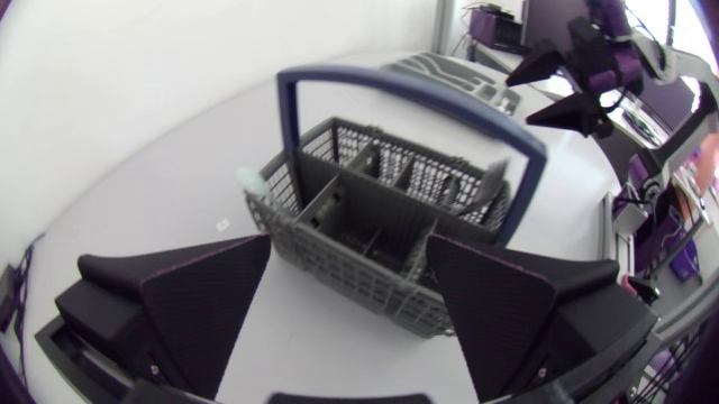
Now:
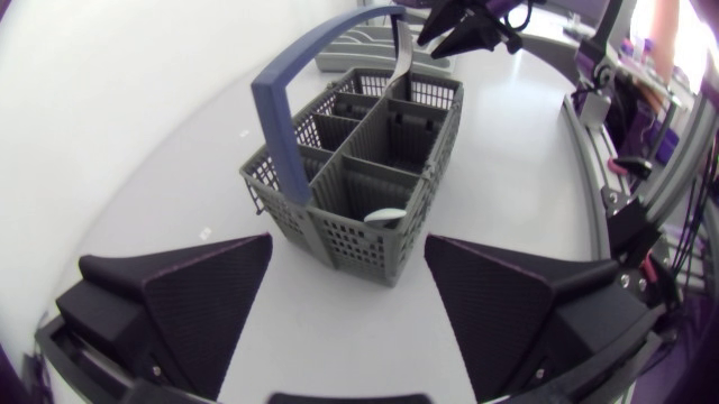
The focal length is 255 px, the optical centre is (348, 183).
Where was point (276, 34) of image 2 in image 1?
[348, 34]
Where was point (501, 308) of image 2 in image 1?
on the gripper
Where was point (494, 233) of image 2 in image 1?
hidden
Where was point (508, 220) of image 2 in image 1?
hidden
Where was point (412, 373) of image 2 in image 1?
out of view
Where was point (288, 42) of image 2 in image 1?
[357, 44]
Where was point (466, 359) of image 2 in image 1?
on the gripper
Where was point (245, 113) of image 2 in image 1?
hidden
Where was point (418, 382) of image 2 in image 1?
out of view
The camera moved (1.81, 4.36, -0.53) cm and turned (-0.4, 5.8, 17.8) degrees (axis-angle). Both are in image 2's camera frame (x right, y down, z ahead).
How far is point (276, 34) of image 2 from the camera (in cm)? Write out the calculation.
Match in image 1: (348, 34)
Lens distortion: too large to triangulate
Estimated depth ≈ 79.9 cm
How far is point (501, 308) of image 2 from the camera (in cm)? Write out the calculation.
Match in image 1: it moves with the camera, so can't triangulate
Estimated depth ≈ 5.3 cm
